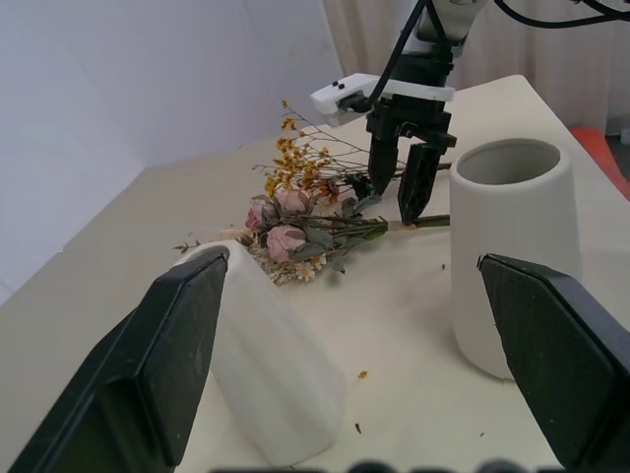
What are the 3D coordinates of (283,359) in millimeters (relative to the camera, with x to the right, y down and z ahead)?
(-17, 69, 220)

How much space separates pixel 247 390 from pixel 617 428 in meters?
0.184

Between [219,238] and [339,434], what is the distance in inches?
12.82

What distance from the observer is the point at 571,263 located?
208 mm

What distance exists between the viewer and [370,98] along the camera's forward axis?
327 millimetres

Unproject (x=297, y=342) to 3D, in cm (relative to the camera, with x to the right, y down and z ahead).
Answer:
(-1.0, 6.2, 23.2)

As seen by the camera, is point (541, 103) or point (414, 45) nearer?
point (414, 45)

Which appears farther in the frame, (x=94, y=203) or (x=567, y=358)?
(x=94, y=203)

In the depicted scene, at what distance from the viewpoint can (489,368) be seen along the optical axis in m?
0.233

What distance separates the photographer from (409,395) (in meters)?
0.245

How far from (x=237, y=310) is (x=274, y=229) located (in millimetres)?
210

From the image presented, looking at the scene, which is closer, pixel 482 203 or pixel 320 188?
pixel 482 203

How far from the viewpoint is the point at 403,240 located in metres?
0.375

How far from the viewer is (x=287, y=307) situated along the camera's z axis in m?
0.238

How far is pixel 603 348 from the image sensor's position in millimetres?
61

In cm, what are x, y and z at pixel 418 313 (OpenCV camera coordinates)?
(8.0, 5.8, 29.7)

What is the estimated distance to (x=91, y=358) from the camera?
0.062 metres

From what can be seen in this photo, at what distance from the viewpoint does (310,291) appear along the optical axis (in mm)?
363

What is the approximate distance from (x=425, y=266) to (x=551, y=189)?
15.8 centimetres

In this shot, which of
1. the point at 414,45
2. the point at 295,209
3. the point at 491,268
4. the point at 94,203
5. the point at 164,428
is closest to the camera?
the point at 164,428

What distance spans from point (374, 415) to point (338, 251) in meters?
0.177

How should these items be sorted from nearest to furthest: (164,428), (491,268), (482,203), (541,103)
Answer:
(164,428), (491,268), (482,203), (541,103)

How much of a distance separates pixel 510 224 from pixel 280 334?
137 millimetres
